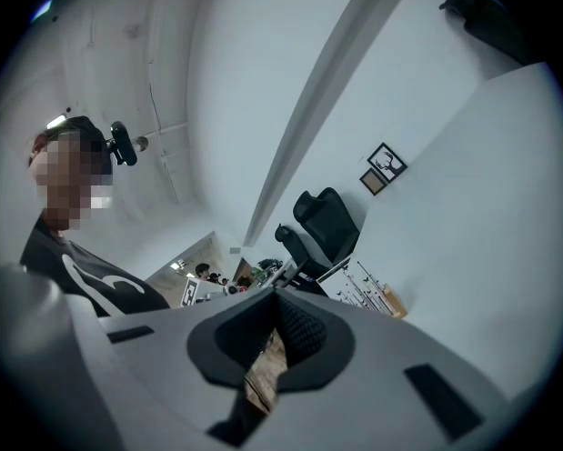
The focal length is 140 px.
What's the depth to the point at (385, 252) (inches)? Number only.
13.0
Determine the distance from the point at (235, 266) to the point at (257, 136). Give it in inches. Number only.
133.9
Quick check: how far is the point at (301, 259) from the point at (364, 144) (inches)? Number only.
46.3
